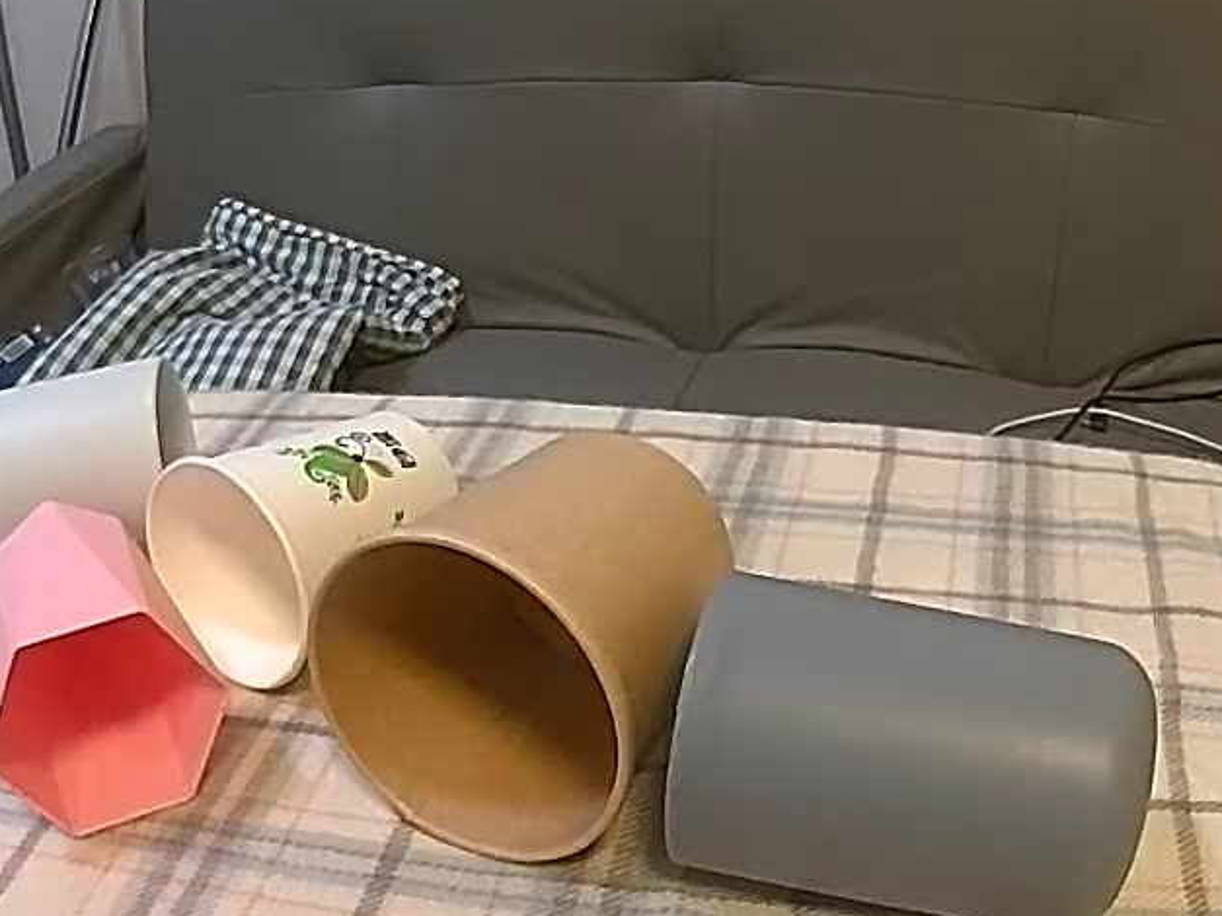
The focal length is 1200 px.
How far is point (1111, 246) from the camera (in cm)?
89.8
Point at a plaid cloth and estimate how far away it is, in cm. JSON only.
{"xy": [275, 269], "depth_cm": 101.1}
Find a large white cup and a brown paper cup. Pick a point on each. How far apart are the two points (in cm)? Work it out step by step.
Large white cup: at (254, 534), depth ~ 33.0 cm
Brown paper cup: at (503, 648), depth ~ 34.3 cm
Difference in the image plane ~ 7.9 cm
Depth difference = 34.3 - 33.0 = 1.3 cm
Straight-line distance = sqrt(difference in the image plane**2 + depth difference**2) = sqrt(7.9**2 + 1.3**2) = 8.0 cm
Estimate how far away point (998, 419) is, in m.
0.90
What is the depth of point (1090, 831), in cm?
23.5
